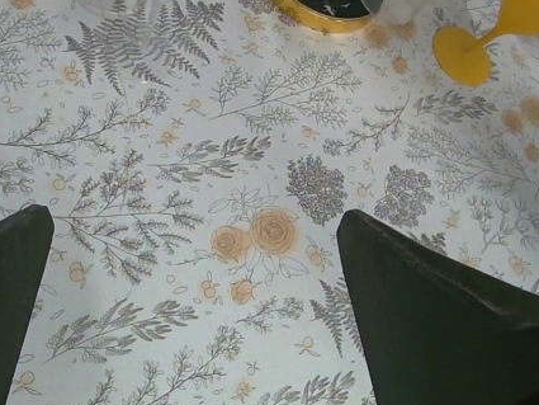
With pixel columns counted from the left edge, is the yellow disc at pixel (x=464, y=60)'s column minus the centre column positive or negative?
positive
To get the yellow disc out of the picture by the shortest sideways route, do I slide it left or right?
right
